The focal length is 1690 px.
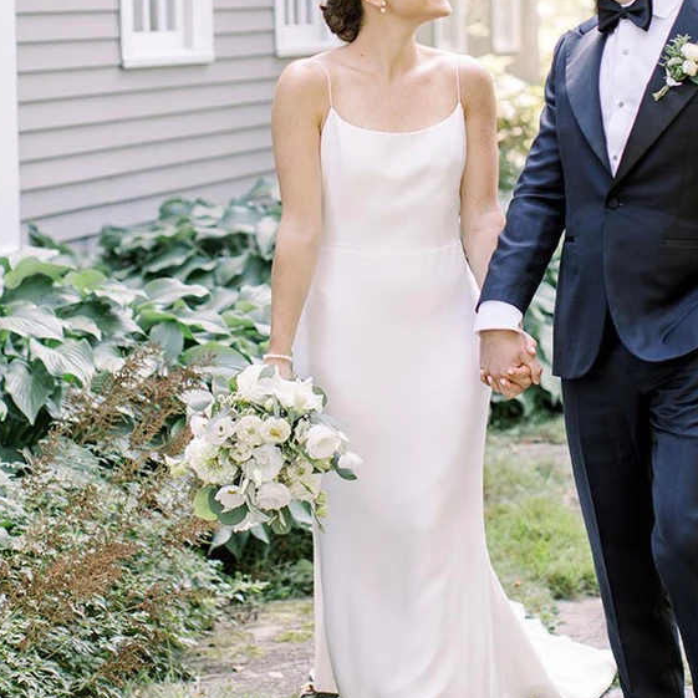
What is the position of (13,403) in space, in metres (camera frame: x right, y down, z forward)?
(-1.02, 0.17, 5.19)

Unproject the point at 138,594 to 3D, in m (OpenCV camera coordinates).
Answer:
(-0.54, 0.63, 4.37)

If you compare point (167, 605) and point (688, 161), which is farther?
point (167, 605)

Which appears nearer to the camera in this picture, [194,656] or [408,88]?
[408,88]

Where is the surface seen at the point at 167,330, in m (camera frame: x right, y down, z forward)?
(-0.62, -0.06, 5.81)

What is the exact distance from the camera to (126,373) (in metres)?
4.18

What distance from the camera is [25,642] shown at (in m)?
3.81

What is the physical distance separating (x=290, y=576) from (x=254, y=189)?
12.4 feet

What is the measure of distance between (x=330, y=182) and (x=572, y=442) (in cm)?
82

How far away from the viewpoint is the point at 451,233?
3.96 m

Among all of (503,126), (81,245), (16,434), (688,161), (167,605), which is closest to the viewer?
(688,161)

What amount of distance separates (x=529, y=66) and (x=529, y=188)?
52.8ft

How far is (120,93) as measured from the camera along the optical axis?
28.6ft

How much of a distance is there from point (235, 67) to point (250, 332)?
412cm

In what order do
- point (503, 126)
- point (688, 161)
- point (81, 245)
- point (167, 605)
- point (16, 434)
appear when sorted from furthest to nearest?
point (503, 126) → point (81, 245) → point (16, 434) → point (167, 605) → point (688, 161)

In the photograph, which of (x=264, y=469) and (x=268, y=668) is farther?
(x=268, y=668)

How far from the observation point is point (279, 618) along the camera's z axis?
510 centimetres

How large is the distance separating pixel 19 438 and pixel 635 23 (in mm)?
2582

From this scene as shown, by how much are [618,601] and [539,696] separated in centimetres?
63

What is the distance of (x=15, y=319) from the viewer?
17.8 ft

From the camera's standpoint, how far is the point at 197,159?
9592mm

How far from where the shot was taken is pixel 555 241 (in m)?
3.67

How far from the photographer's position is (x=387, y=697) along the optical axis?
3.91 metres
